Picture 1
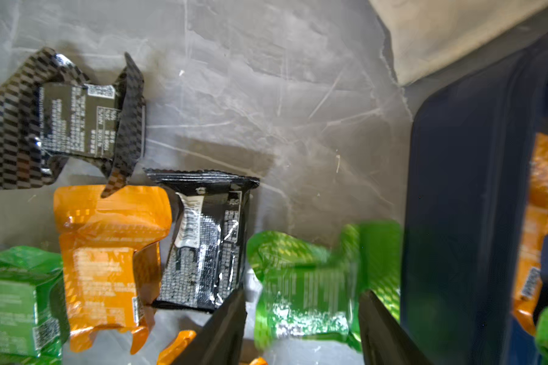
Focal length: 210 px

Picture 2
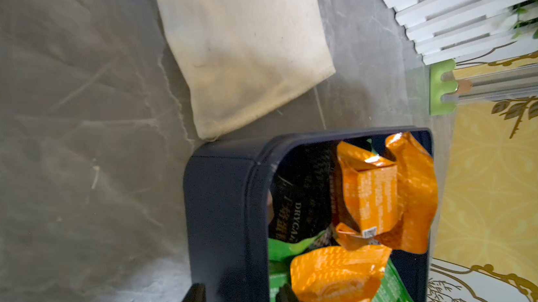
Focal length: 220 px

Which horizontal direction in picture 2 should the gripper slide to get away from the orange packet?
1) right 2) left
2
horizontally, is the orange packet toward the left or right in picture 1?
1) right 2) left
2
